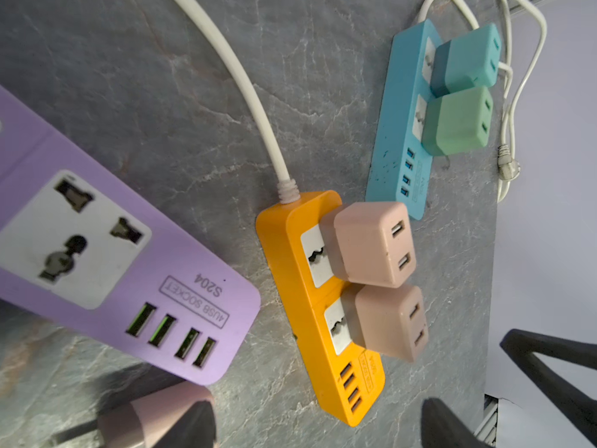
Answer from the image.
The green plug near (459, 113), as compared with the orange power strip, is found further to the right in the image.
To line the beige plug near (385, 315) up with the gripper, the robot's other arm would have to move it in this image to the left.
